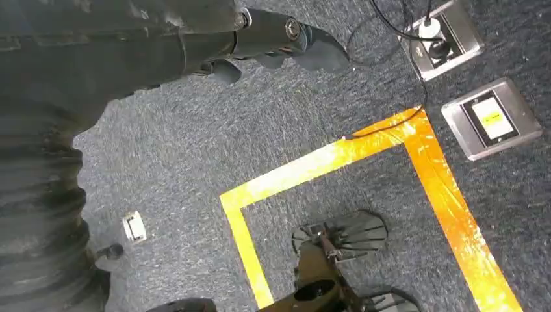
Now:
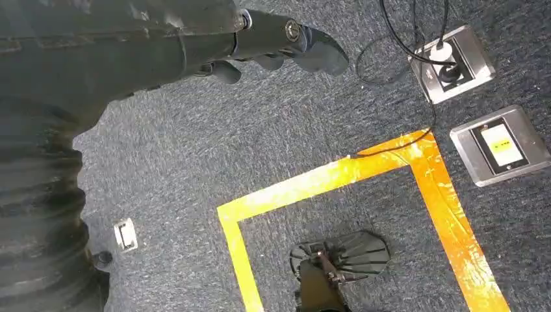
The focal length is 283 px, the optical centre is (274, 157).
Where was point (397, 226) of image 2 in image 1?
[394, 203]
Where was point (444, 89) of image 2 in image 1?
[435, 65]
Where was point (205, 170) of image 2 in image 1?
[205, 160]
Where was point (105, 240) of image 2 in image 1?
[115, 234]
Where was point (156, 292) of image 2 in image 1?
[167, 280]
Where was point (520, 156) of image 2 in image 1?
[510, 128]
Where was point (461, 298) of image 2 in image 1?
[457, 268]
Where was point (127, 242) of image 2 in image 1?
[136, 234]
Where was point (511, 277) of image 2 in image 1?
[505, 246]
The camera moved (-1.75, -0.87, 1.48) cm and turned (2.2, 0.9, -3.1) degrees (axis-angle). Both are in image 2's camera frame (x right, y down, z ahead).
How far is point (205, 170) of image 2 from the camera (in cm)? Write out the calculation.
In image 1: (205, 160)
Lens distortion: small
Without the rotation = (205, 160) rotated by (-2.2, -0.9, 3.1) degrees = (200, 167)
Disparity in x = 200 - 205 = -5 px, too small to triangulate
Estimated depth ~ 85.9 cm
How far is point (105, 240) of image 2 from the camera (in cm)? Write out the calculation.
In image 1: (115, 234)
Lens distortion: small
Without the rotation = (115, 234) rotated by (-2.2, -0.9, 3.1) degrees = (103, 238)
Disparity in x = 103 - 105 = -2 px, too small to triangulate
Estimated depth ~ 109.7 cm
